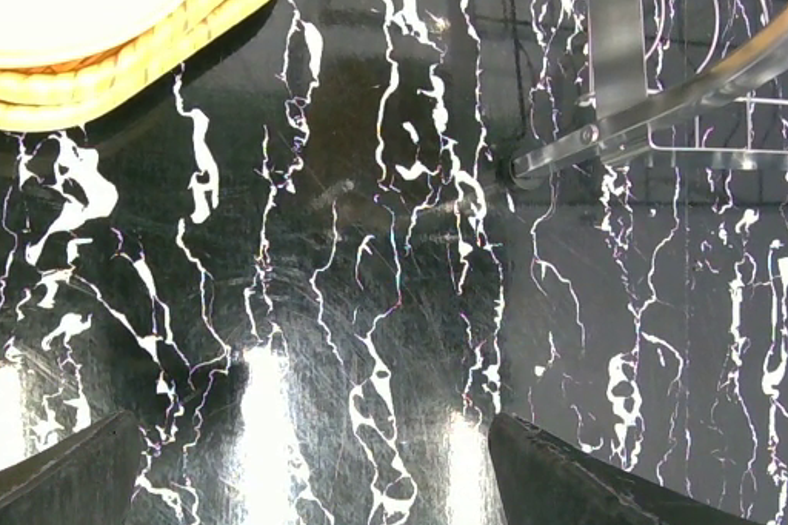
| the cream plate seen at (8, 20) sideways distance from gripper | left: 3.8 inches |
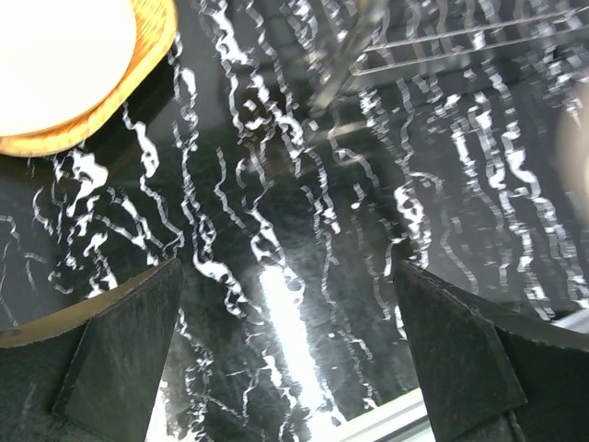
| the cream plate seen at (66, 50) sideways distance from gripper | left: 7.4 inches |
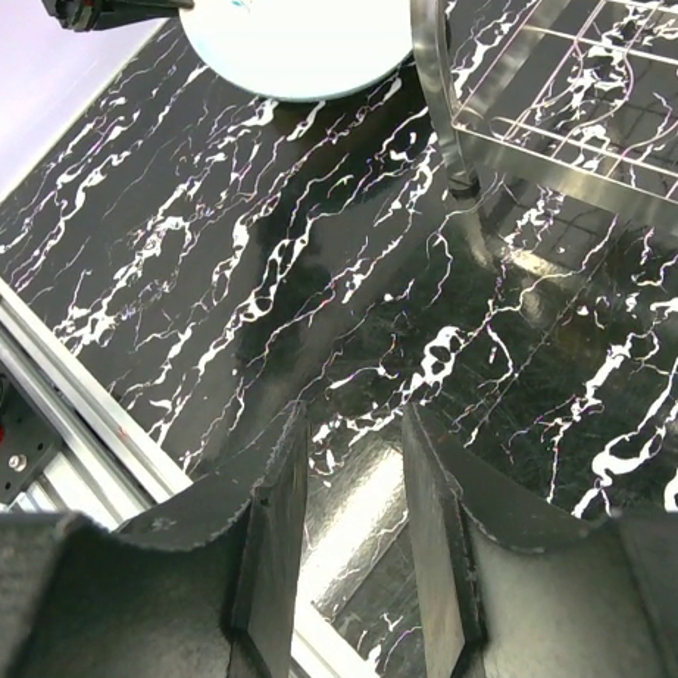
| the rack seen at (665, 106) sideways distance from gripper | right: 8.9 inches |
